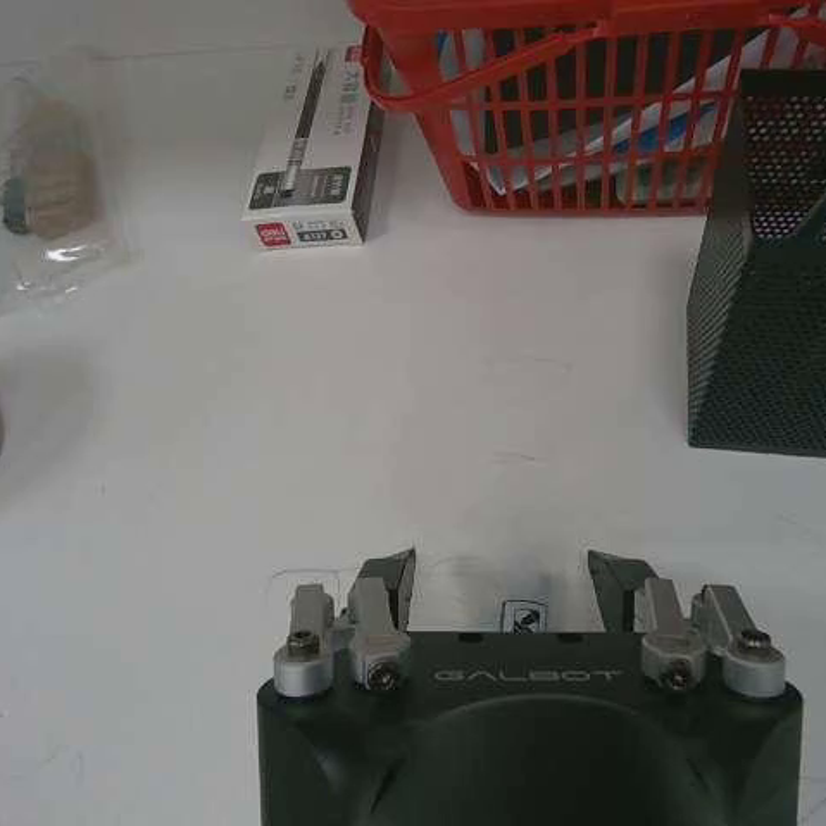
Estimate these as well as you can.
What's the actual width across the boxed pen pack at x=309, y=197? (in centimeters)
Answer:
6.0 cm
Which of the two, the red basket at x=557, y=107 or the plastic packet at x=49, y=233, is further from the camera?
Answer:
the plastic packet
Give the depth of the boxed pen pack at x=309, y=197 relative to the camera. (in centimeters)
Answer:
32.5 cm
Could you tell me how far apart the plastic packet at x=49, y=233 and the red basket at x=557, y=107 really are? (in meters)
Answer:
0.277 m
